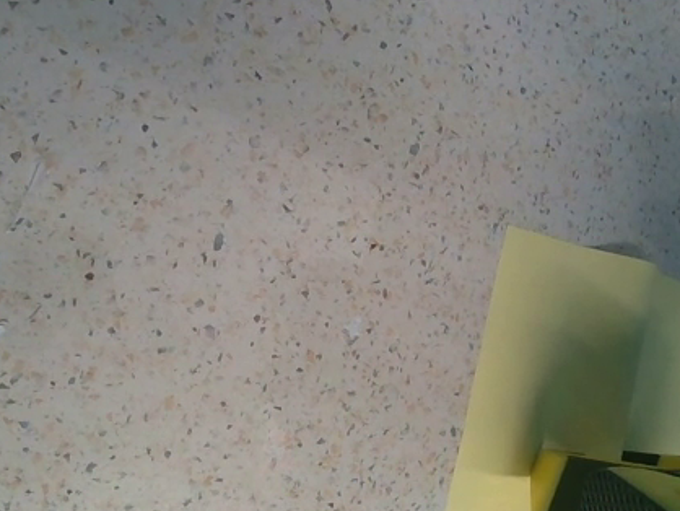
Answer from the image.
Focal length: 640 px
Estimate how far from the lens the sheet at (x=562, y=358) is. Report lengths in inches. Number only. 12.0
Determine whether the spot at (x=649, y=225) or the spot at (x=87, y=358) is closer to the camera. spot at (x=87, y=358)
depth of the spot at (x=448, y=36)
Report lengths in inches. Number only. 9.6
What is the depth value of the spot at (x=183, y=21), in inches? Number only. 7.2
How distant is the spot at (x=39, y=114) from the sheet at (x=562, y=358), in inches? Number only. 9.7
